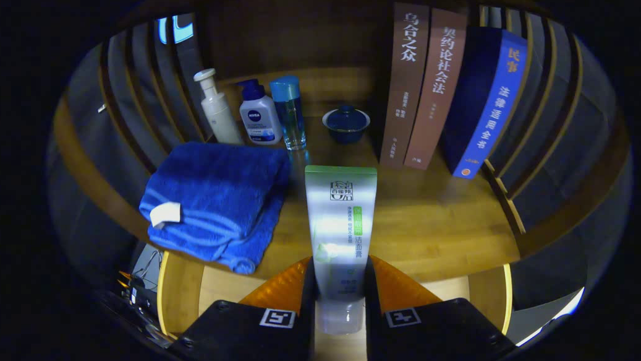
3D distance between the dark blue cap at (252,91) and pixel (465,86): 32 cm.
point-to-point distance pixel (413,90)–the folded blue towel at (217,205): 25 cm.
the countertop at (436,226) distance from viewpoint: 21 cm.
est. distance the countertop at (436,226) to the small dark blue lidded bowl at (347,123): 21 cm.
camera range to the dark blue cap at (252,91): 28 cm.
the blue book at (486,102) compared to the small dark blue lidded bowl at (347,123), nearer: The blue book.
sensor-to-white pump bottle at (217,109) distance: 28 cm.
